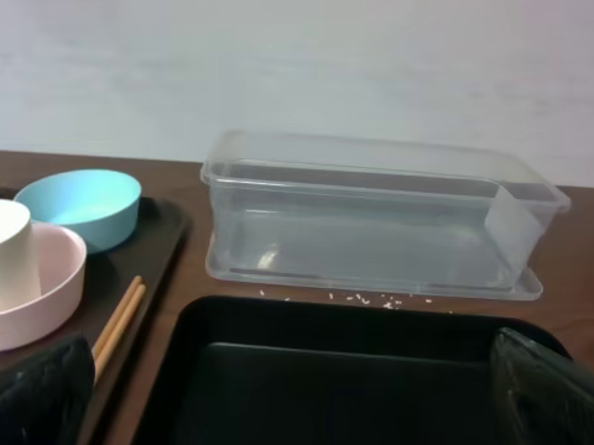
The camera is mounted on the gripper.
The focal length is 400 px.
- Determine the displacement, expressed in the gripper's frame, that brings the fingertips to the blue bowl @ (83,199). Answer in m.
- 0.226 meters left / 0.094 meters down / 0.346 meters forward
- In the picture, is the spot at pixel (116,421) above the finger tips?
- no
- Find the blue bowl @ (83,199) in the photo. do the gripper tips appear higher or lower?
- lower
